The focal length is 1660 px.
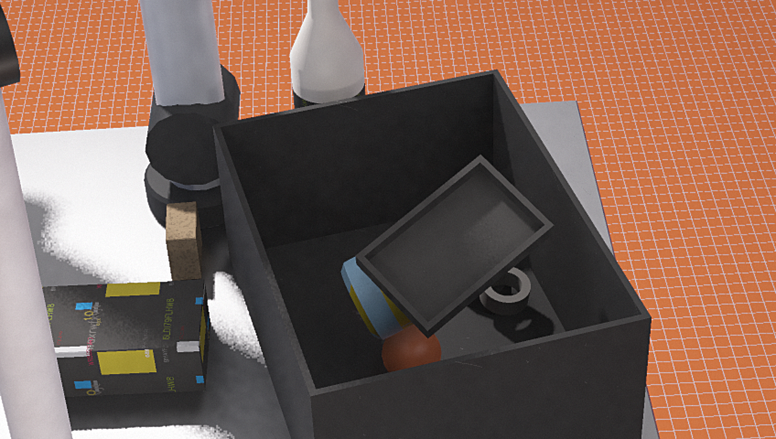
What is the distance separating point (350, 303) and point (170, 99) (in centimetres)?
28.4

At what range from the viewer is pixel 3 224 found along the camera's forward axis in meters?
1.01

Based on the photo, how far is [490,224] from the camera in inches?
60.24

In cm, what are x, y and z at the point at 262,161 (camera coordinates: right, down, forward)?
(-12.8, -5.9, 169.0)

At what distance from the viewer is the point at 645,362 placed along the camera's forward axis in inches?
56.81

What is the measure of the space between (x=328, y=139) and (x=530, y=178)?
21.1cm

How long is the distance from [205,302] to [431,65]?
201.5 cm

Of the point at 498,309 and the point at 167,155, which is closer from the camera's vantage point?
the point at 498,309

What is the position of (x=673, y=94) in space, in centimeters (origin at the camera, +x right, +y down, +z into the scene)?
(59.7, -26.2, 347.2)

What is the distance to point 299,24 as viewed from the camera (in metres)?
3.74

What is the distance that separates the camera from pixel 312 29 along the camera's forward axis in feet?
5.50

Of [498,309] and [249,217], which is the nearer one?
[249,217]

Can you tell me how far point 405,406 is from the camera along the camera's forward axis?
139.1 centimetres

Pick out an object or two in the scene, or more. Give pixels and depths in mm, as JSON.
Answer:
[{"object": "tray", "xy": [454, 245], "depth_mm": 1522}, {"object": "box", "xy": [183, 240], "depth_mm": 1697}]

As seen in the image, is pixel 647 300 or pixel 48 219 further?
pixel 647 300

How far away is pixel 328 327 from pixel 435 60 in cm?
200.1

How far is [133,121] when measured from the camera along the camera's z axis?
346.9 cm

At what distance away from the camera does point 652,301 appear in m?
2.98
